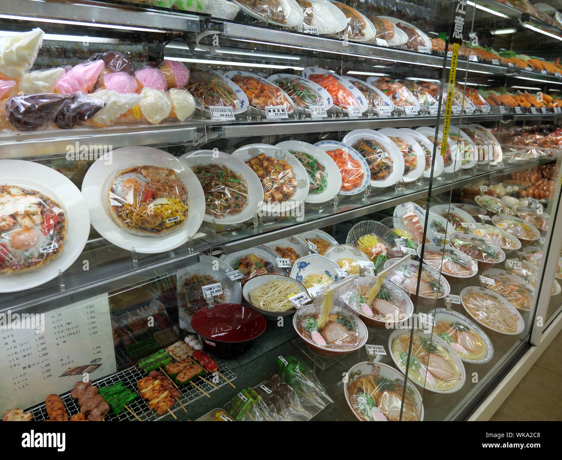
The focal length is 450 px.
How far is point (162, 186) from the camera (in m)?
0.955
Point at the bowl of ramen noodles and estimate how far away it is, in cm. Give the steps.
Position in the image: (381, 394)
Opposite edges: (346, 379), (423, 413)
Size in pixels = sqrt((423 - 346)^2 + (413 - 379)^2) = 84 px
True size ≈ 21.2 cm
Depth = focal length * true size / size in pixels = 450 * 21.2 / 84 = 113.6 cm
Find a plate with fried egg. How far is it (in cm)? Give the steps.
Position in the image: (144, 200)
Opposite edges: (84, 179), (202, 220)
Size in pixels = sqrt((202 - 84)^2 + (220 - 179)^2) = 125 px
True size ≈ 25.6 cm
Depth = focal length * true size / size in pixels = 450 * 25.6 / 125 = 92.2 cm
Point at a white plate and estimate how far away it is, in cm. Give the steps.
Position in the image: (101, 205)
Opposite edges: (84, 178), (201, 222)
Size in pixels = sqrt((201 - 84)^2 + (222 - 178)^2) = 125 px
True size ≈ 25.4 cm
Depth = focal length * true size / size in pixels = 450 * 25.4 / 125 = 91.4 cm
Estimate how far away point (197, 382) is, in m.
1.094
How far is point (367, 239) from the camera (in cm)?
161.8
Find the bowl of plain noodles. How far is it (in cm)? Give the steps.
Position in the image: (273, 295)
Opposite edges: (242, 294), (307, 294)
Size in pixels = 307 - 242 = 65 px
True size ≈ 17.9 cm
Depth = focal length * true size / size in pixels = 450 * 17.9 / 65 = 123.9 cm
